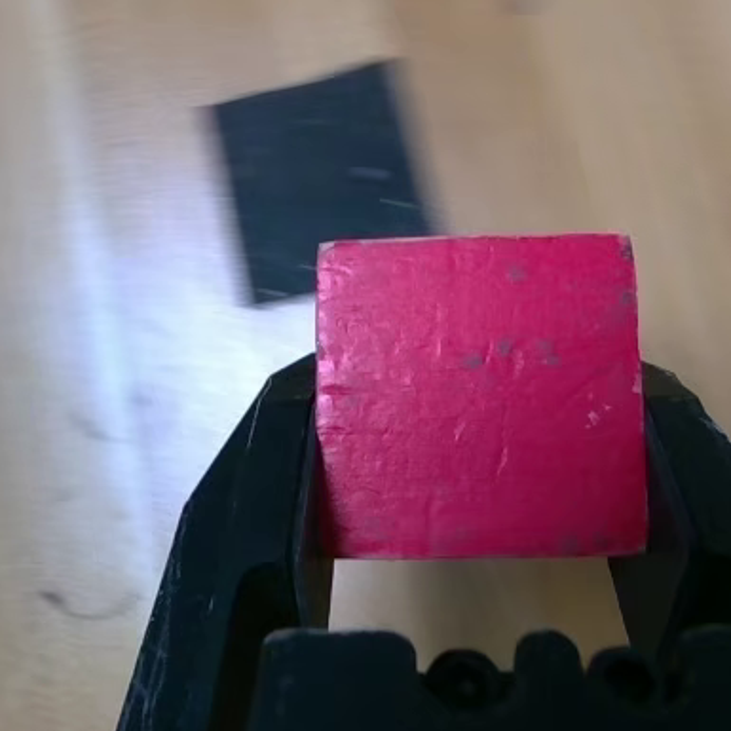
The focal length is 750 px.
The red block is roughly 4.0 cm across.
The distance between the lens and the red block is 9.2 cm.
